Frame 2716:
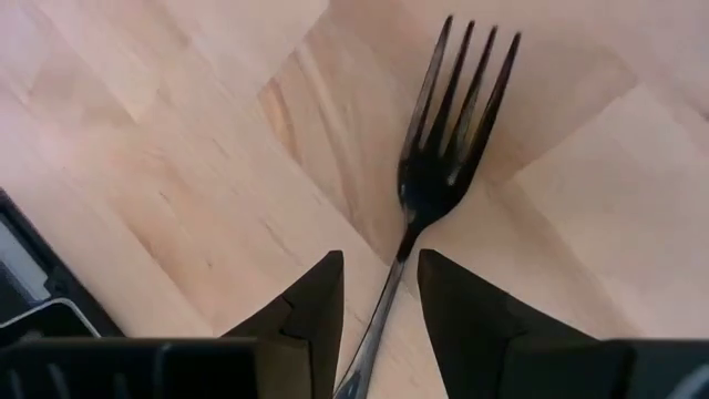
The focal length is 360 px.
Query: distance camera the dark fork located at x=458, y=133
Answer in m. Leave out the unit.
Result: 0.111
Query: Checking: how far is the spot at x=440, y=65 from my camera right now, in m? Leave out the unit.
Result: 0.108
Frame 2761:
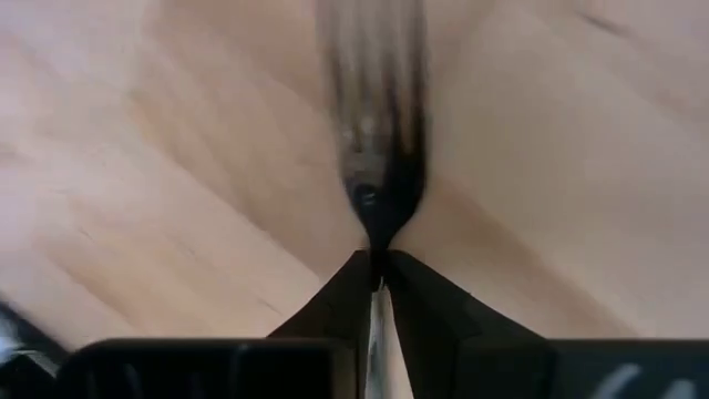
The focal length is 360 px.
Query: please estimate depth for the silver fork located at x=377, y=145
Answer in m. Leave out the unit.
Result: 0.081
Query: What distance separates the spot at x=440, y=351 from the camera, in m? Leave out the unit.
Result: 0.069
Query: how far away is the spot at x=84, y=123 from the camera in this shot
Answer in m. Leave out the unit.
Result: 0.107
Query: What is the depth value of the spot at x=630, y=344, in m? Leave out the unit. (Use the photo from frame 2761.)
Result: 0.036
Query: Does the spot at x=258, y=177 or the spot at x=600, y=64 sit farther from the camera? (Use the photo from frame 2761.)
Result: spot at x=258, y=177
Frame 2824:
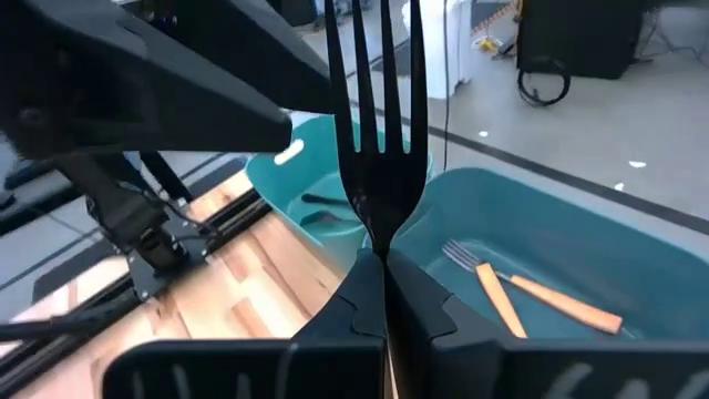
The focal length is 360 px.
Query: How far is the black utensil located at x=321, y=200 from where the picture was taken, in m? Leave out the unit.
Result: 0.639
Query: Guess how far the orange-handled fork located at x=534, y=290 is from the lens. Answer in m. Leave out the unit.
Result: 0.410
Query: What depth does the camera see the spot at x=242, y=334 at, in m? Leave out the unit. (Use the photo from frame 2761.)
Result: 0.118
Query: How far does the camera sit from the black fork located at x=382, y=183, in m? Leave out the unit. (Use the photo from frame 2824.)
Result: 0.104
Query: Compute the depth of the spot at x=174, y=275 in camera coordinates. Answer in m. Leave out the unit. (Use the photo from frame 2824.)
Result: 0.584
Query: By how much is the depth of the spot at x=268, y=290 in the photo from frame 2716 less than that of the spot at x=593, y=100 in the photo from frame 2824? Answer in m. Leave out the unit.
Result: 1.823
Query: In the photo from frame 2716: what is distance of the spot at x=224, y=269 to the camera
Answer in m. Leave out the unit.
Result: 0.157
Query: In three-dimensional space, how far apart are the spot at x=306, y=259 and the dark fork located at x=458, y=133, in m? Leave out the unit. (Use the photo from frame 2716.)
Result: 0.074
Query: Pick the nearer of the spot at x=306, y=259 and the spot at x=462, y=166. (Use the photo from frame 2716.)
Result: spot at x=462, y=166
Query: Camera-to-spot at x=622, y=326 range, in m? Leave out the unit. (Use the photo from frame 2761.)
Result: 0.081
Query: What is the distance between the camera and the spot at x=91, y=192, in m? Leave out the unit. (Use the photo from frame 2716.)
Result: 0.175
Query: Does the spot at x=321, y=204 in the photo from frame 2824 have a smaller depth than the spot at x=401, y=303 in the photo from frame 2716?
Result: No
